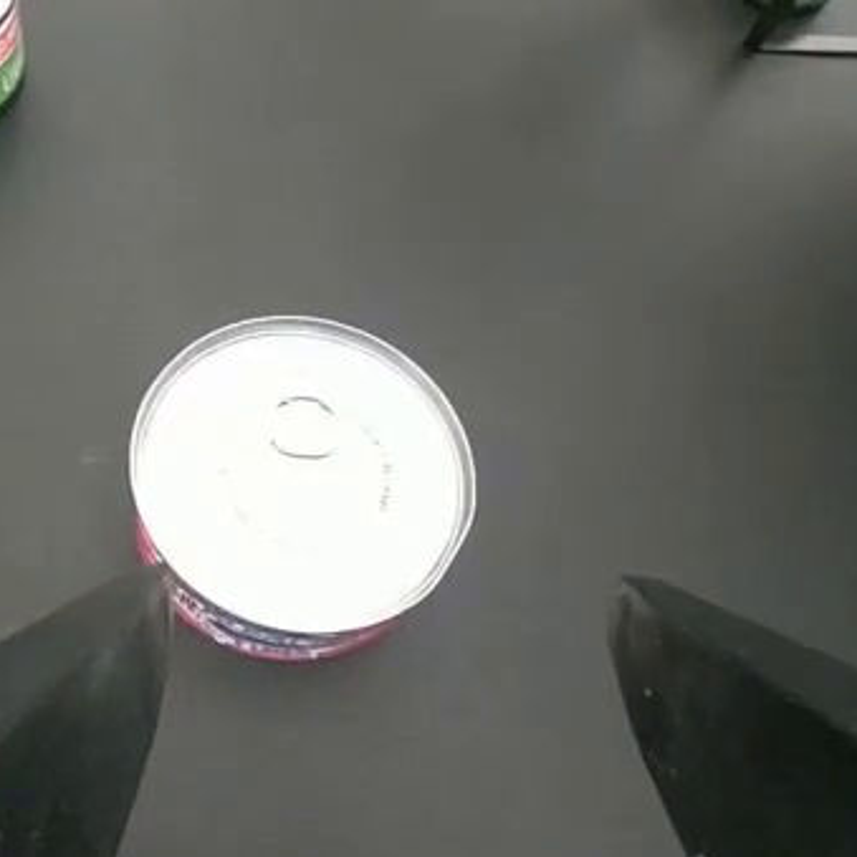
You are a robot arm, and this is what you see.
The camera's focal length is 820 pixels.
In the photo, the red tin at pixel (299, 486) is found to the left of the gripper.
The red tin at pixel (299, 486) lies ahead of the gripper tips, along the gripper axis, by 89 millimetres.
